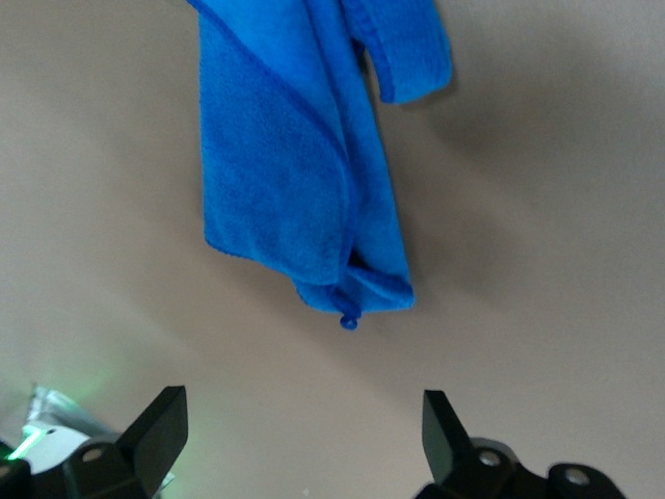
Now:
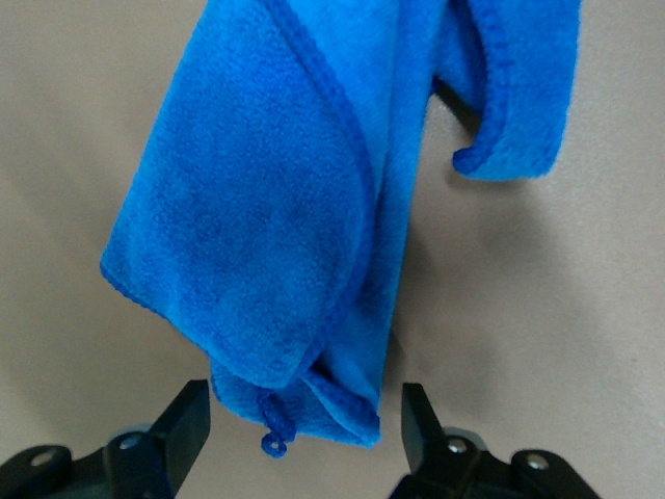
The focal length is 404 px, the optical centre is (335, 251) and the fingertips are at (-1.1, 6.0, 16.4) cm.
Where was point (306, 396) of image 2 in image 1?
[359, 285]
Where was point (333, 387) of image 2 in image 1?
[368, 272]
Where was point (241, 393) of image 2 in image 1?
[317, 295]
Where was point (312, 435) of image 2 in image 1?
[372, 310]
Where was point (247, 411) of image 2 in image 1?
[325, 305]
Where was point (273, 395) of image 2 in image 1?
[338, 290]
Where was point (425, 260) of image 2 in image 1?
[405, 165]
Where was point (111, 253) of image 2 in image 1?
[208, 229]
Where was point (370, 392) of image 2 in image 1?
[397, 269]
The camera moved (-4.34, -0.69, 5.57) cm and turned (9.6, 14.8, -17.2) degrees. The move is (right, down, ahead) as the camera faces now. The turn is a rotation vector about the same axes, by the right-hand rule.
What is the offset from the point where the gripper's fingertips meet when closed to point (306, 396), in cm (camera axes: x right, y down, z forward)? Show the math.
Match in image 1: (359, 285)
Lens distortion: small
With the camera's turn undone = (359, 285) rotated by (-9.6, -14.8, 17.2) degrees = (232, 345)
Shift in x = 232 − 306 = -74 px
Pixels from centre = 232 − 335 = -103 px
Depth = (focal length × move right − pixels from centre × move ahead) ÷ shift = (404 × (-4.34) − (-103) × 5.57) ÷ (-74) = (-1753.36 − (-573.71)) ÷ (-74) = -1179.65 ÷ (-74) = 15.9 cm
Right of the camera = (x − centre x) × depth ÷ focal length = (306 − 335) × 15.9 ÷ 404 = -1.1 cm
Down from the camera = (y − centre y) × depth ÷ focal length = (396 − 251) × 15.9 ÷ 404 = 5.7 cm
Offset = (right, down, depth) − fingertips = (-1.1, 5.7, 15.9) − (-1.1, 6.0, 16.4) = (0.0, -0.3, -0.5) cm
Would the fingertips close on that exact spot? yes
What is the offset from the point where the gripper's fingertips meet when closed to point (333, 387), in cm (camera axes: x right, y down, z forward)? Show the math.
Match in image 1: (368, 272)
Lens distortion: small
With the camera's turn undone = (368, 272) rotated by (-9.6, -14.8, 17.2) degrees = (245, 335)
Shift in x = 245 − 333 = -88 px
Pixels from centre = 245 − 335 = -90 px
Depth = (focal length × move right − pixels from centre × move ahead) ÷ shift = (404 × (-4.34) − (-90) × 5.57) ÷ (-88) = (-1753.36 − (-501.3)) ÷ (-88) = -1252.06 ÷ (-88) = 14.2 cm
Right of the camera = (x − centre x) × depth ÷ focal length = (333 − 335) × 14.2 ÷ 404 = -0.1 cm
Down from the camera = (y − centre y) × depth ÷ focal length = (387 − 251) × 14.2 ÷ 404 = 4.8 cm
Offset = (right, down, depth) − fingertips = (-0.1, 4.8, 14.2) − (-1.1, 6.0, 16.4) = (1.0, -1.2, -2.2) cm
Would the fingertips close on that exact spot? maybe
